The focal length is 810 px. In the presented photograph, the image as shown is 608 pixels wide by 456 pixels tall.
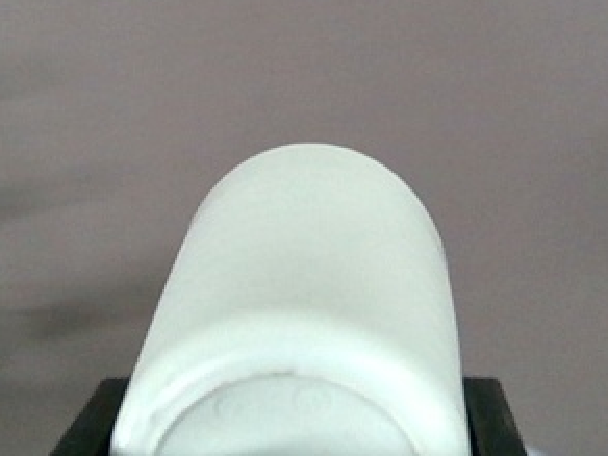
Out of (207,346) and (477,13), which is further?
(477,13)

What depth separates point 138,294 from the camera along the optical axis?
489 millimetres

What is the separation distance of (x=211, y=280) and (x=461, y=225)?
1.116 feet

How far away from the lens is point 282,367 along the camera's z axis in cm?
12.7

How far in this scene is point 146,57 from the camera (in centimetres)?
44.6

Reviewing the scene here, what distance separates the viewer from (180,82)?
1.477ft

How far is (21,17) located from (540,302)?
34.1 centimetres

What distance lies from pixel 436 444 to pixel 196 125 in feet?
1.149

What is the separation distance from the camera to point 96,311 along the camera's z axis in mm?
493

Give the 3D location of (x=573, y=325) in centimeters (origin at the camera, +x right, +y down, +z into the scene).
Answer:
(16.2, 5.8, 48.6)

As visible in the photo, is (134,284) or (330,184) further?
(134,284)

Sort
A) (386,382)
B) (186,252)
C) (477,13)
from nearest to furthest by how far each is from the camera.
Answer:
(386,382) < (186,252) < (477,13)

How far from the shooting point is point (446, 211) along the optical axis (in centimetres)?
46.7

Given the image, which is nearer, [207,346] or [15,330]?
[207,346]

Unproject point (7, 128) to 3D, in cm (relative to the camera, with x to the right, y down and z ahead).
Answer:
(-16.9, -5.8, 46.2)

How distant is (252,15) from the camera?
43.7 cm

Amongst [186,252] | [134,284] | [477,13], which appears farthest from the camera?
[134,284]

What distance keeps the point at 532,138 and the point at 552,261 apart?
0.248ft

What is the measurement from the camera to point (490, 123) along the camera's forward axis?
0.451m

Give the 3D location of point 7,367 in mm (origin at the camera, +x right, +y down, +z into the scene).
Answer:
(-179, 83, 506)

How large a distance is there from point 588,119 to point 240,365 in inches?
14.68

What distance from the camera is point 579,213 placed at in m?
0.465

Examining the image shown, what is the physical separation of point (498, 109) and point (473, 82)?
2.1cm
